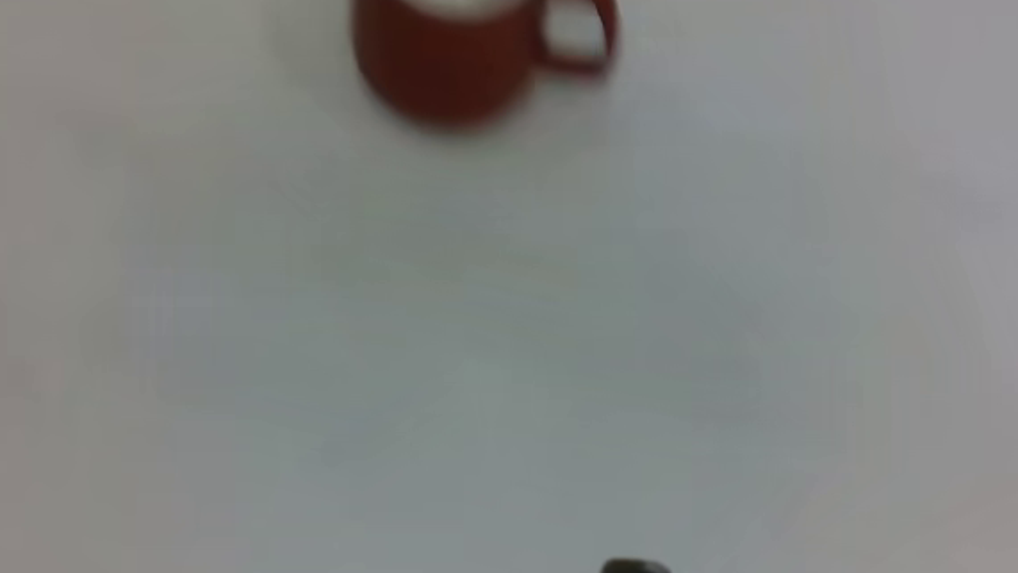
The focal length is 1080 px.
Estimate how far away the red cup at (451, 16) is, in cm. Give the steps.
Actual span ≈ 11.8 cm
Opposite edges: (352, 16), (617, 16)
Span in pixels = 617 - 352 = 265 px
Distance from the camera = focal length * actual span / span in pixels = 1080 * 11.8 / 265 = 48.1 cm
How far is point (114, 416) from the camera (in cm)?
45.3
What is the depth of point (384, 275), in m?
0.483
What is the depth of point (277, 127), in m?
0.509
